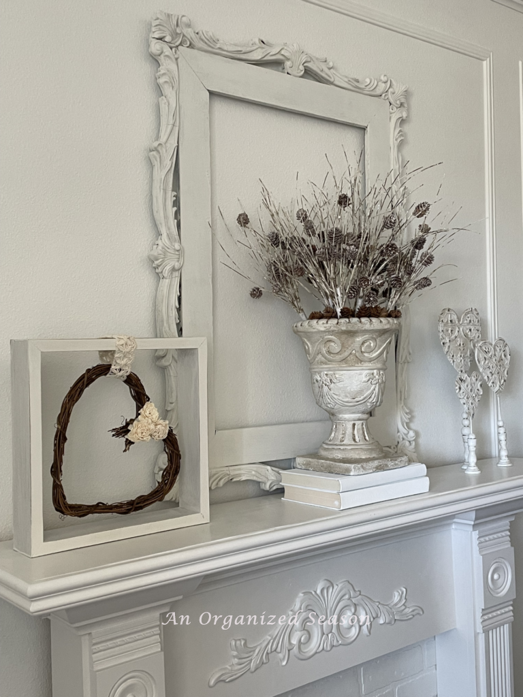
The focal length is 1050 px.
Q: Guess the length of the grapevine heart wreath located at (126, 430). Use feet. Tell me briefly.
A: About 0.8 ft, I think.
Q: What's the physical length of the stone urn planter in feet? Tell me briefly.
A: About 0.8 ft.
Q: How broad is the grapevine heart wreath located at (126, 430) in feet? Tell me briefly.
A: 0.6 ft wide.
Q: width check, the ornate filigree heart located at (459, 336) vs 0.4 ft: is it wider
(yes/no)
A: no
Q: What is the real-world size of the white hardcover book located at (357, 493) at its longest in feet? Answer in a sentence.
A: I make the white hardcover book located at (357, 493) about 0.8 ft.
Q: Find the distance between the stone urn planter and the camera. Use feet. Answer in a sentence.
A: I'd estimate 5.7 ft.
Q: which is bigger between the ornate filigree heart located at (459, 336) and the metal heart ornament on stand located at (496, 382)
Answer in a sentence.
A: It's the metal heart ornament on stand.
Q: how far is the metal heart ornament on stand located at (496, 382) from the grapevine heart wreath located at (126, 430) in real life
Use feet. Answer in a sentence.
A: It comes to 2.6 ft.
